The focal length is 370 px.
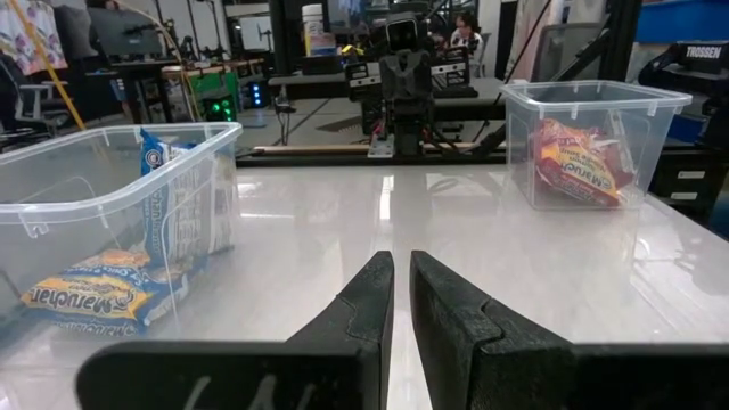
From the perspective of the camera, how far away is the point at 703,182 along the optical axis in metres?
0.706

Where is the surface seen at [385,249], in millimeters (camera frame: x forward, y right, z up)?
(450, 22, -50)

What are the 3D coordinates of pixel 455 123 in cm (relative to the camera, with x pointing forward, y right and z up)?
(109.1, 25.9, 25.4)

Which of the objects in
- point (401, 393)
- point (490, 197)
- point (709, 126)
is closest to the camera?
point (401, 393)

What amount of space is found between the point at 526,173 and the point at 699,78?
532 mm

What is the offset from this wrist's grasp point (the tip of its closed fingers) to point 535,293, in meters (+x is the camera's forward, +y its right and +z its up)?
(0.251, 0.155, -0.063)

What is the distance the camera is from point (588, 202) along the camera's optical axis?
0.515 meters

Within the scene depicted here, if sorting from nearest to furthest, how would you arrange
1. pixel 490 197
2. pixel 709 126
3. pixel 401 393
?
pixel 401 393 < pixel 490 197 < pixel 709 126

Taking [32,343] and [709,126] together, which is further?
[709,126]

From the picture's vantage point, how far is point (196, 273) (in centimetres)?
39.4

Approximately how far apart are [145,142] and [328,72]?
90.0cm

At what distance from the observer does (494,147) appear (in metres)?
0.747

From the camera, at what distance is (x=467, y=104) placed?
1.062 meters

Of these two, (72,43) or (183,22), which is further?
(183,22)

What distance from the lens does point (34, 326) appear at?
0.329 metres

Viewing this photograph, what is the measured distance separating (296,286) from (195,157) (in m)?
0.162

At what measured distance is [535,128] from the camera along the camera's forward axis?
0.492 m

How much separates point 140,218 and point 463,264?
0.315 metres

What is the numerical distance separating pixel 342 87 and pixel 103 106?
475.8cm

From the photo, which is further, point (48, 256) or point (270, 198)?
point (270, 198)

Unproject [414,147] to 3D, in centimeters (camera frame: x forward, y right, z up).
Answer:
(74.6, 9.4, 12.5)

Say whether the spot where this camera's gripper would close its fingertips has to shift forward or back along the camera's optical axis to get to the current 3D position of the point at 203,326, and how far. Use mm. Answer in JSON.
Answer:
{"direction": "forward", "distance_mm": 229}

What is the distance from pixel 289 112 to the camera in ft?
4.013

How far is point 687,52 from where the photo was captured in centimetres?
81.1

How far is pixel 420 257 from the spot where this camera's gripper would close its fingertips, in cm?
1.3

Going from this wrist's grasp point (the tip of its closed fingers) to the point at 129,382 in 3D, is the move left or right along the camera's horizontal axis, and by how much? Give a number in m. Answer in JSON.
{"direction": "left", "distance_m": 0.034}

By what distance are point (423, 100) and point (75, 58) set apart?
529.2 cm
